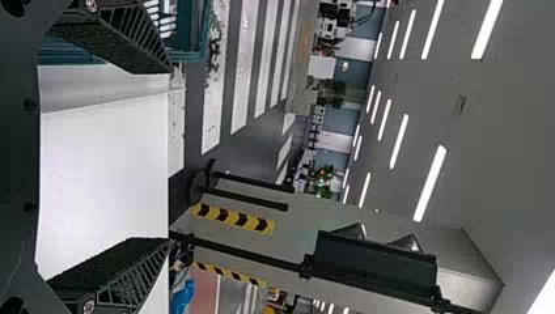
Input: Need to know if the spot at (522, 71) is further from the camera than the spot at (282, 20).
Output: No
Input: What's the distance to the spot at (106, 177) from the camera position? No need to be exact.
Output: 0.5 meters
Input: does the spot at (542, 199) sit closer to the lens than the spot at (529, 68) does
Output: Yes
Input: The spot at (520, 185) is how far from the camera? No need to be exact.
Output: 2.3 meters
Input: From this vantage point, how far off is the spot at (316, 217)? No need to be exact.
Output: 2.8 meters
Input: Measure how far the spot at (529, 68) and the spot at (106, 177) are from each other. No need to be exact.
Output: 3.3 meters
